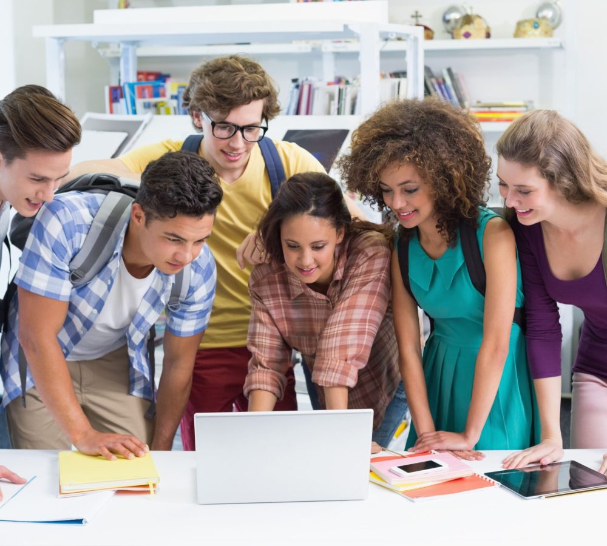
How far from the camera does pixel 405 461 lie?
1.59 metres

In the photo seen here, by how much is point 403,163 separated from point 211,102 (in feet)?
2.00

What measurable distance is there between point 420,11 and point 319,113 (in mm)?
1995

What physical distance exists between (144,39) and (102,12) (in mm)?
413

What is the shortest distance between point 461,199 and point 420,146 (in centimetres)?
15

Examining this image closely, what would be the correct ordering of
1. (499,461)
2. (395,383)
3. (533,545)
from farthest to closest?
(395,383)
(499,461)
(533,545)

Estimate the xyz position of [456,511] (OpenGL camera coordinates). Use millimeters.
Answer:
(280, -437, -1383)

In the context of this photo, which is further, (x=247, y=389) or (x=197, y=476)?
(x=247, y=389)

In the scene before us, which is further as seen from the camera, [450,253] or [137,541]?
[450,253]

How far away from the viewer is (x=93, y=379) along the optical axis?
1.94 meters

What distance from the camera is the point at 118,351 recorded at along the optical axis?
77.2 inches

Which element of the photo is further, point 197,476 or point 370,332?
point 370,332

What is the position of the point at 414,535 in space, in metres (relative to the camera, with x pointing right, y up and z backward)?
(0.19, -0.45, -1.30)

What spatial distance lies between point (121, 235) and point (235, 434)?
582 mm

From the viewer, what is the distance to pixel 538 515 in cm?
137

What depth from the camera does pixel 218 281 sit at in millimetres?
2221

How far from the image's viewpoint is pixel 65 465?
1.55 meters

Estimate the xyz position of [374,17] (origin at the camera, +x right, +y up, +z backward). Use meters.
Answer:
(0.31, 1.11, -3.30)

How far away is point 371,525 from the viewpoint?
4.38ft

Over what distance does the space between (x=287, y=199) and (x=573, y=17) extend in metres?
2.78

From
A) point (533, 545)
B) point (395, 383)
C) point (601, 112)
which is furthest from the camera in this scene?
point (601, 112)

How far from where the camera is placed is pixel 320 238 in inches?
71.0

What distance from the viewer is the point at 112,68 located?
570 cm
